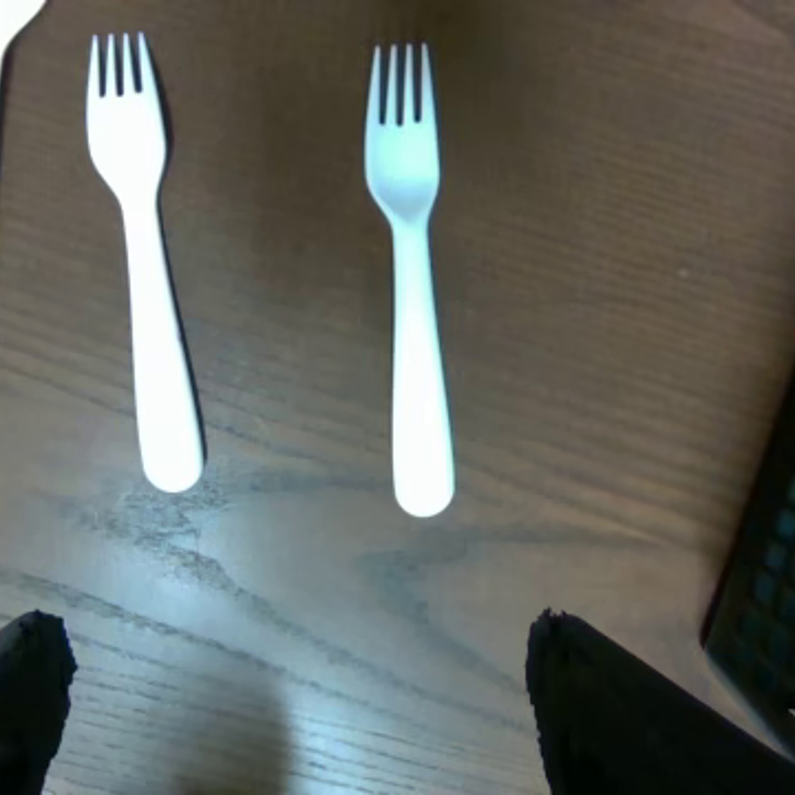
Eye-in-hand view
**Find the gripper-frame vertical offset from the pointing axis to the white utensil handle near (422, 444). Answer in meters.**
0.06 m down

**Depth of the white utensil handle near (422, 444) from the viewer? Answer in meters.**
about 0.26 m

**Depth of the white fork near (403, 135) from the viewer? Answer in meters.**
about 0.24 m

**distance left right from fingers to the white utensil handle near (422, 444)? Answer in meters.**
0.05 m to the right

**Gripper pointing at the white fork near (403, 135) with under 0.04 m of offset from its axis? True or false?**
false

